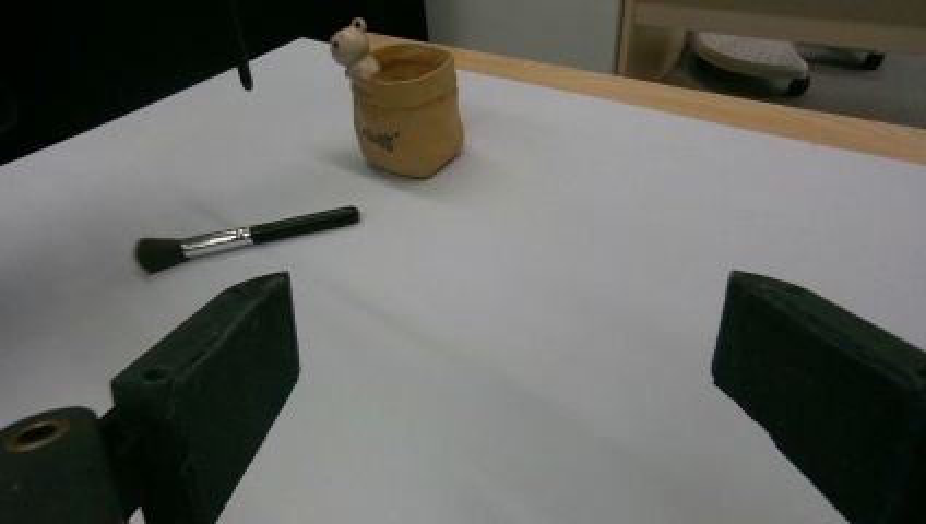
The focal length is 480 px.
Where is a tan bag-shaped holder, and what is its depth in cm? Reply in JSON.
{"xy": [407, 101], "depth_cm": 31.8}
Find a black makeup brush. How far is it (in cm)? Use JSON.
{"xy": [162, 254], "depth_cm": 31.0}
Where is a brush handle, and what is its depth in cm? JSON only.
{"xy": [322, 221], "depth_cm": 32.4}
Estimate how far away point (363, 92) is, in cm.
32.9
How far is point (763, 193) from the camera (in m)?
0.309
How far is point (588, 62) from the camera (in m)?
1.449
